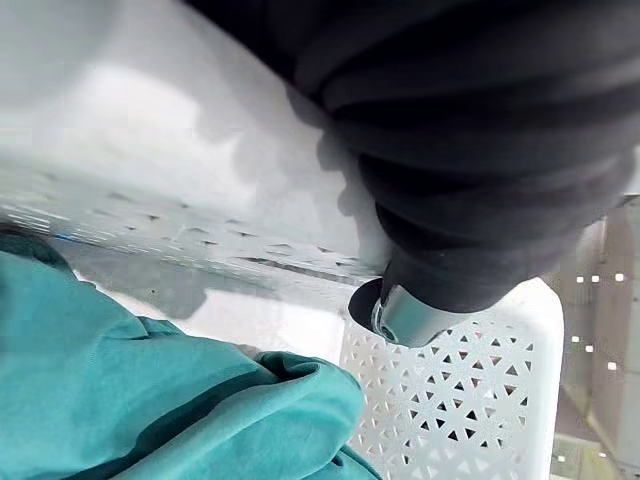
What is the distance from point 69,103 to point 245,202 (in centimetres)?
3.1

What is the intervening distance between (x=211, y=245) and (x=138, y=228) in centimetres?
2.4

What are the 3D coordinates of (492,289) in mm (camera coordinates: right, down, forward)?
(40, 9, 73)

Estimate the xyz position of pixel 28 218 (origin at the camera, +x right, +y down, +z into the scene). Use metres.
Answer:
(-0.122, -0.013, 0.122)

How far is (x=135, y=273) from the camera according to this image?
0.198 m

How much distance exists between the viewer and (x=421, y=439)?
209mm

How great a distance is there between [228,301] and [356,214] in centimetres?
19.0

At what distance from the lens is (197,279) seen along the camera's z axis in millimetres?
222

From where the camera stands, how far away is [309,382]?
0.452ft

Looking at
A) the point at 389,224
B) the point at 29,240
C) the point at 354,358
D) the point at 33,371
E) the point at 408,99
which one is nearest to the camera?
the point at 408,99

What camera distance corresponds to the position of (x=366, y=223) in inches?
3.03

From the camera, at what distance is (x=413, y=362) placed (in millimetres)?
226

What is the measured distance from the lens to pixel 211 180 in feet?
0.192

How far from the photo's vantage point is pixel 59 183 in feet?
0.202

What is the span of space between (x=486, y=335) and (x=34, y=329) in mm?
216

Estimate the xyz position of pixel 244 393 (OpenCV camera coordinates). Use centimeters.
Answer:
(-3.4, 5.8, 12.2)

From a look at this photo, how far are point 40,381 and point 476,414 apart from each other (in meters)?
0.214

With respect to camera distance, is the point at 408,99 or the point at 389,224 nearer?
the point at 408,99

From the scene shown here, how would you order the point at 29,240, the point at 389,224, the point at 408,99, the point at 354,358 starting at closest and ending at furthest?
the point at 408,99 < the point at 389,224 < the point at 29,240 < the point at 354,358

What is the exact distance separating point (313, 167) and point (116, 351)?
0.348 ft

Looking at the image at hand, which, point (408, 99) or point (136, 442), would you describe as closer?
point (408, 99)

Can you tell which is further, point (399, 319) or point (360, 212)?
point (399, 319)

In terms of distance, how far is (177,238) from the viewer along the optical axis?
10.9cm
